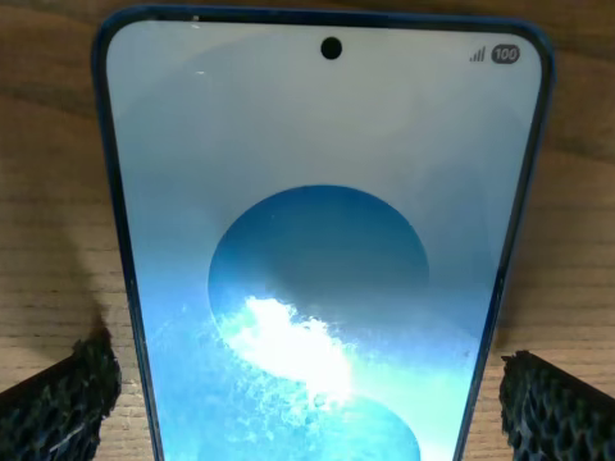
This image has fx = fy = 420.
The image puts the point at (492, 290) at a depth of 94mm.
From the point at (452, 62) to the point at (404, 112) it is 12mm.
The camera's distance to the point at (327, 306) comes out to 90mm.
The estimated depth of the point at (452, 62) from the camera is 74mm.
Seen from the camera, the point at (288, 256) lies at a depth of 86mm.
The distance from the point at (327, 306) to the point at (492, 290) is 38mm.
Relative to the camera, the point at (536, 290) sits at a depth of 96mm.
